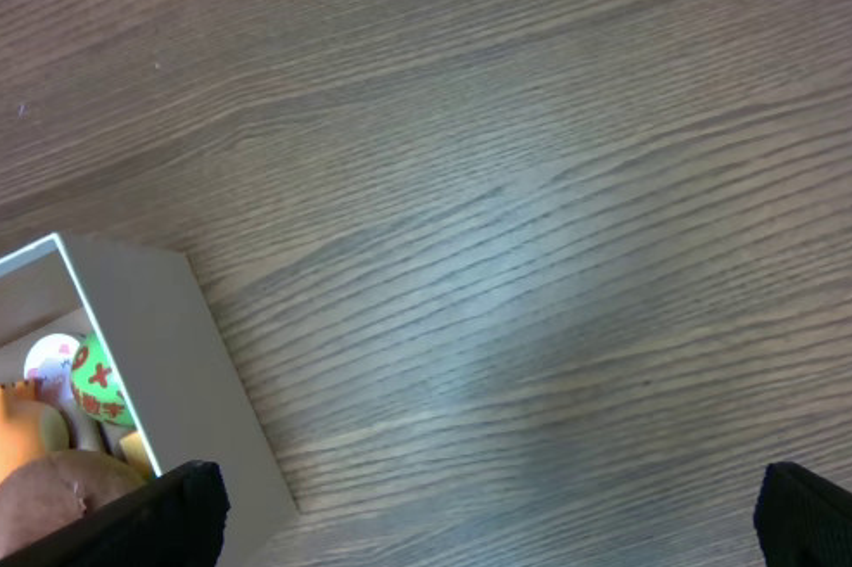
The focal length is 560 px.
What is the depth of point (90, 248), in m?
0.28
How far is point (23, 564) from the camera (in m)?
0.06
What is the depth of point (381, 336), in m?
0.35
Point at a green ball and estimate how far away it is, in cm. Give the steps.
Position in the image: (97, 393)
Edges: (79, 346), (108, 421)
Size in pixels = √((108 - 79)² + (421 - 346)²) = 80 px
Real size ≈ 4.4 cm
Depth = focal length × real size / size in pixels = 560 × 4.4 / 80 = 30.8 cm
